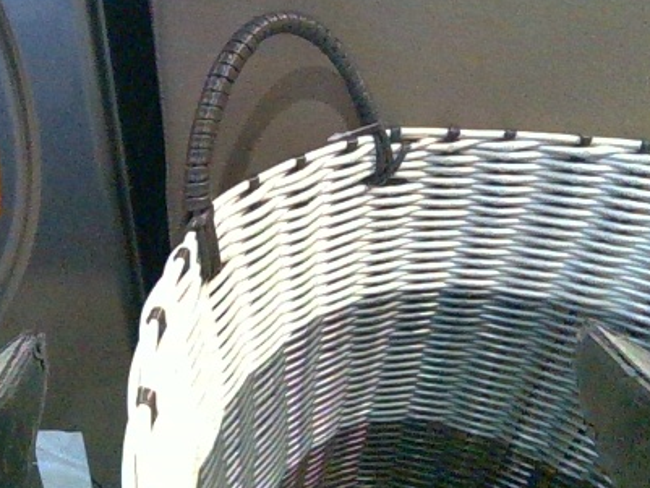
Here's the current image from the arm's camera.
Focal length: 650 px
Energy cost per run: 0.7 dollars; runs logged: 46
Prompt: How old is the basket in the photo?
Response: The photo can't show how old the basket is, so I can't tell.

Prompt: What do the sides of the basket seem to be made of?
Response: They seem to be made of woven strands, possibly plastic or wicker.

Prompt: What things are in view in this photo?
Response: A white woven basket with a dark handle, gripper fingers, dark grey panels, a small pale patch

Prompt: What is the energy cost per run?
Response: 0.7 dollars

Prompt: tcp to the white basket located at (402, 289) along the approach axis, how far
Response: Roughly 27 centimetres.

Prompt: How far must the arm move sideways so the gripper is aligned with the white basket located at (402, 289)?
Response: 10 centimetres right.

